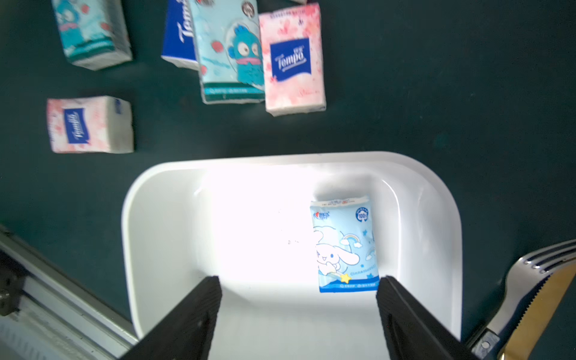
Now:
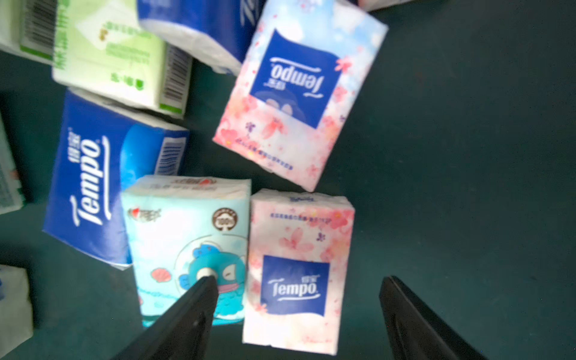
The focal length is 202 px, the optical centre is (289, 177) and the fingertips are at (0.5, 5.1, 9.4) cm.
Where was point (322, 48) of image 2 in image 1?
out of view
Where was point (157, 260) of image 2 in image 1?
[214, 34]
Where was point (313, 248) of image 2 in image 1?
[297, 30]
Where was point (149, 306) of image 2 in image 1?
[210, 73]
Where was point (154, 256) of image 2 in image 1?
[212, 31]
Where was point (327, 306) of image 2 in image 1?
[312, 66]
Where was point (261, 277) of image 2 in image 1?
[270, 58]
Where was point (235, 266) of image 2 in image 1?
[257, 45]
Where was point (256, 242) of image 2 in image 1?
[264, 36]
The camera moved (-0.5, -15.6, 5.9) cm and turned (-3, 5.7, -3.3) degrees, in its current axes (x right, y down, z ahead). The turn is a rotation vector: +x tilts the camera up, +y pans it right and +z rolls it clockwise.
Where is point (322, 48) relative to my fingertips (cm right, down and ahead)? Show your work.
In image 1: out of view, so can't triangulate
Depth by eye ≈ 8.8 cm
Right of the camera ≈ 1.4 cm
Down from the camera ≈ -5.3 cm
From the fingertips = (right, down, depth) - fingertips = (1.4, -5.3, 8.8) - (0.5, 5.1, 9.4) = (0.9, -10.4, -0.6) cm
Between the fingers? no
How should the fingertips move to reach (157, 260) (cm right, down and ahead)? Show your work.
In image 1: (214, 34)
Lens distortion: small, but non-square pixels can throw off triangulation
Depth by eye ≈ 9.5 cm
Right of the camera ≈ -6.3 cm
Down from the camera ≈ 3.7 cm
From the fingertips = (right, down, depth) - fingertips = (-6.3, 3.7, 9.5) - (0.5, 5.1, 9.4) = (-6.8, -1.4, 0.1) cm
Between the fingers? no
